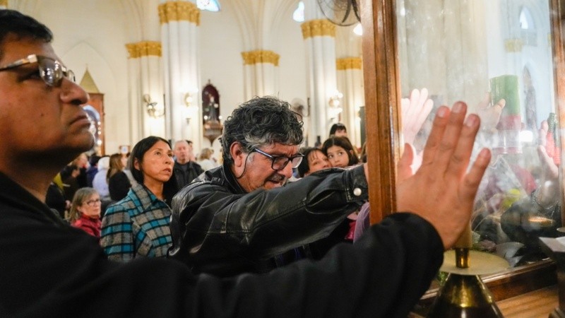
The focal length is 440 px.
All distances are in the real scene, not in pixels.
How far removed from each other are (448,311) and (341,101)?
62.5 feet

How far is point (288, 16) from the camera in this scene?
64.8 ft

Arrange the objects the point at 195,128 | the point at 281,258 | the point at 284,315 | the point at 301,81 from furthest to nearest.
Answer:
the point at 301,81 > the point at 195,128 > the point at 281,258 > the point at 284,315

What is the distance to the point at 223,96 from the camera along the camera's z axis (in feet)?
59.7

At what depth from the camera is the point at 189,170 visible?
632 cm

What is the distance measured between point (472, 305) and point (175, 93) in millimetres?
11969

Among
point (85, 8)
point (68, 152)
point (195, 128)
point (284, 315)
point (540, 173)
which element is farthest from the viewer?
point (85, 8)

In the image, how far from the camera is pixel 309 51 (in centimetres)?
1430

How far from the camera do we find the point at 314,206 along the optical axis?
3.53 ft

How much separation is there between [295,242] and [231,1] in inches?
724

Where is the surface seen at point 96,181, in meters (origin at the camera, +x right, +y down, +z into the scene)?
(-2.79, 0.34, 6.57)

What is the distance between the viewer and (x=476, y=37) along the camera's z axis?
1195 mm

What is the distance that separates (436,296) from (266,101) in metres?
1.04

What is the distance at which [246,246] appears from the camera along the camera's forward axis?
4.13 feet

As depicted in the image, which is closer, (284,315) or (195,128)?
(284,315)

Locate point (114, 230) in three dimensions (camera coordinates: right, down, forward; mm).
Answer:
(-1084, 459, 2828)

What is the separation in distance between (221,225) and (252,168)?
48 centimetres

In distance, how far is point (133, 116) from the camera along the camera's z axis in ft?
52.2

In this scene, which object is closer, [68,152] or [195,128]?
[68,152]

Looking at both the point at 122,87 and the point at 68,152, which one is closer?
the point at 68,152

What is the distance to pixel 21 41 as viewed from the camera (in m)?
0.97

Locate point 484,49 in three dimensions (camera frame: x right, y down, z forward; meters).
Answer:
(0.55, -0.30, 1.20)

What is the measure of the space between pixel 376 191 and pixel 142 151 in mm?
2813
